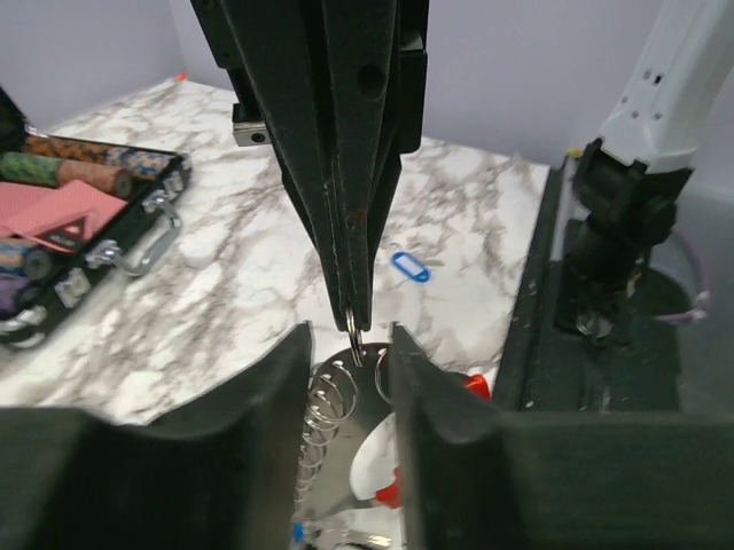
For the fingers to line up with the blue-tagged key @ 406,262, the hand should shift 4.6 centimetres to the right.
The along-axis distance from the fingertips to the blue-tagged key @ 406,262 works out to 24.6 centimetres.
